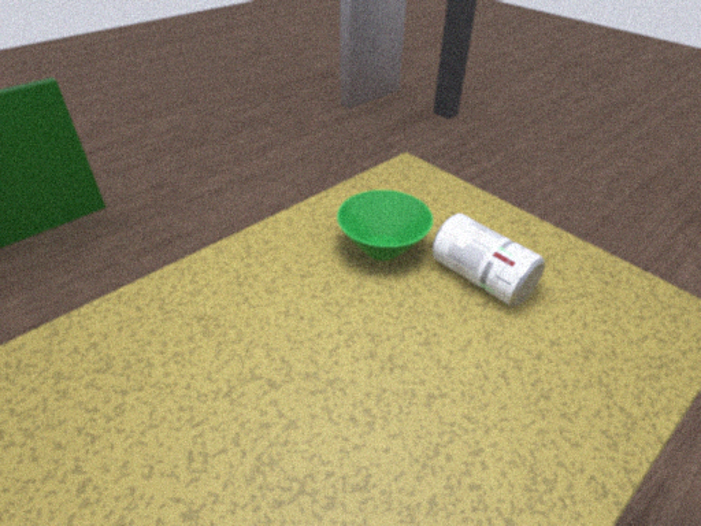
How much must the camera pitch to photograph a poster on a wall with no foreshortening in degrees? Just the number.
41
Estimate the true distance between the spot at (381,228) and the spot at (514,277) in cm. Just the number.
20.0
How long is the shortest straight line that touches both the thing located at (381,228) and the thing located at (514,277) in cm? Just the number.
0.9
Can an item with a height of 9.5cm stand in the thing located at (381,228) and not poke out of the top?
no
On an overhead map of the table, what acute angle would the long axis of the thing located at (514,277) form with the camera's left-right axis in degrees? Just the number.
47
